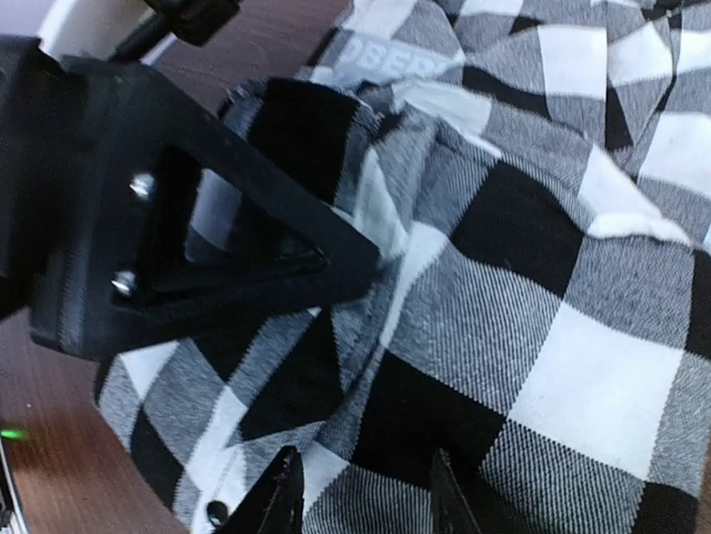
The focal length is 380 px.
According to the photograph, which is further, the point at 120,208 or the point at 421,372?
the point at 421,372

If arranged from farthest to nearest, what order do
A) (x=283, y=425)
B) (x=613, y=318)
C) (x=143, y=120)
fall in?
(x=283, y=425), (x=613, y=318), (x=143, y=120)

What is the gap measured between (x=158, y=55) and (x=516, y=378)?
45.3 cm

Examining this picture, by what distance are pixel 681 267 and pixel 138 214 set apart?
145 mm

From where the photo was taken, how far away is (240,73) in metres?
0.252

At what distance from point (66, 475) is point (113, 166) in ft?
0.902

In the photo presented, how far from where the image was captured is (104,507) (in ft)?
0.552

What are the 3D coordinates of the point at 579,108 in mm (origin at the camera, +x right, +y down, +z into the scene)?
(89, -64, 128)

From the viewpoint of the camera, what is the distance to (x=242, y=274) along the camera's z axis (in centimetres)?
8.7

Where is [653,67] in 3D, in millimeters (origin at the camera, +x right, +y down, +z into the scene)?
(133, -90, 119)

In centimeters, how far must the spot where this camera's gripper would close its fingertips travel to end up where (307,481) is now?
2.4

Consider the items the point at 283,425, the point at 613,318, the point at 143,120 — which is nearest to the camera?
the point at 143,120

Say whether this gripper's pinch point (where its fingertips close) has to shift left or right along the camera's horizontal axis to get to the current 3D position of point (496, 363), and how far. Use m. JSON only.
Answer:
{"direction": "right", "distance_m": 0.035}

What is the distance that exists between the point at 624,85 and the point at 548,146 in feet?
0.203

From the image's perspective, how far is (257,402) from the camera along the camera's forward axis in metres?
0.122

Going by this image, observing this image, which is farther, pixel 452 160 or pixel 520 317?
pixel 452 160

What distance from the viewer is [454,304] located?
105 mm

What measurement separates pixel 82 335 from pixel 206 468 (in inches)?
3.14

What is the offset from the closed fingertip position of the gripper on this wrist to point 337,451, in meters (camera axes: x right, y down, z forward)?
(-0.009, 0.002, 0.014)

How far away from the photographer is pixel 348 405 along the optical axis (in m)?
0.110

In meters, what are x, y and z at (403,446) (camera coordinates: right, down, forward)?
(0.012, 0.052, 0.099)

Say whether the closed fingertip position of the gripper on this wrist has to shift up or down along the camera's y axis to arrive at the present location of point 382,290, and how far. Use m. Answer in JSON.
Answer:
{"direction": "up", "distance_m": 0.047}

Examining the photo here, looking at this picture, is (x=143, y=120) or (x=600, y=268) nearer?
(x=143, y=120)

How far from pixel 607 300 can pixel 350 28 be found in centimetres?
19.5

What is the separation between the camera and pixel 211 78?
0.266 metres

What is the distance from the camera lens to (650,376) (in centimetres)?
7.8

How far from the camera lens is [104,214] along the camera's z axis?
64 mm
